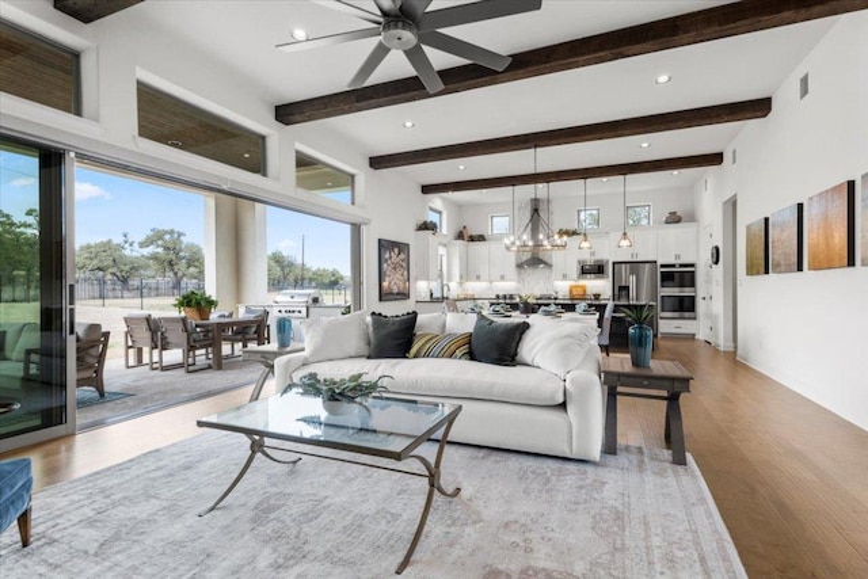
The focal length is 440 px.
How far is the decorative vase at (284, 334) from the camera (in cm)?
407.0
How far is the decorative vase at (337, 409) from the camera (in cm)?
236.3
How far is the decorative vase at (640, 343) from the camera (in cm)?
293.8
